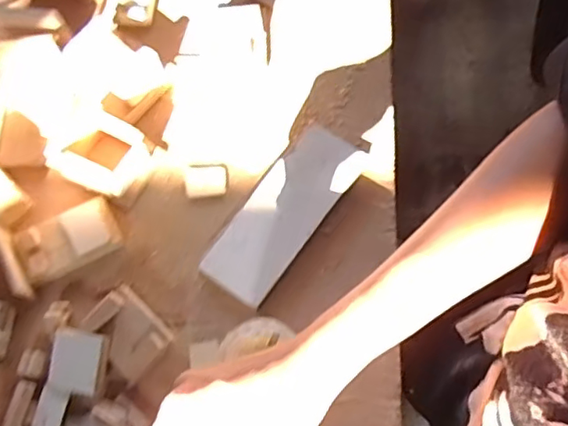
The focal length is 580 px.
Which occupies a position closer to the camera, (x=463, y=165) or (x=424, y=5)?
(x=463, y=165)

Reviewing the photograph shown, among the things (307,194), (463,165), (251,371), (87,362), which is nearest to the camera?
(251,371)

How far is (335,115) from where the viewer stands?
23.89 inches

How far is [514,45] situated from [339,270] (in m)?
1.276

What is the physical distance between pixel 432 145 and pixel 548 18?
412mm

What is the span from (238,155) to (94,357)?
0.239 metres

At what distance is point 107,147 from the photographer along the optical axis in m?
0.572

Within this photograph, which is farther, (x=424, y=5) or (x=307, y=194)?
(x=424, y=5)

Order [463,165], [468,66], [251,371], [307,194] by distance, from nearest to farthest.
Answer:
1. [251,371]
2. [307,194]
3. [463,165]
4. [468,66]

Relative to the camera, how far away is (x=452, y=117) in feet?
5.193

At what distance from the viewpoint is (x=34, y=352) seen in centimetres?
51.4

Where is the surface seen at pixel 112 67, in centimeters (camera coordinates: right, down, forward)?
(-17.5, -14.9, 59.1)

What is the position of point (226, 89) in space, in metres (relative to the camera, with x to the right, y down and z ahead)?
(-0.062, -0.133, 0.620)

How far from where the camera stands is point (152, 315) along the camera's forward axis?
529 mm

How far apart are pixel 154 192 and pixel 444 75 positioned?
1202mm

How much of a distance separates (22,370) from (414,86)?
1.317 m

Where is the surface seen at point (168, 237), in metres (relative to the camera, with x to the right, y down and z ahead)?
(-0.114, 0.024, 0.566)

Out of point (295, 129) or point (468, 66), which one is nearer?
point (295, 129)

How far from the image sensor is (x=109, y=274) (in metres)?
0.549

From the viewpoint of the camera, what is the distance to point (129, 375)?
20.11 inches

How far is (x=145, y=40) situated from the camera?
628 millimetres

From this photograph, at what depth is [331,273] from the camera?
548mm

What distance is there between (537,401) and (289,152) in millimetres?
351
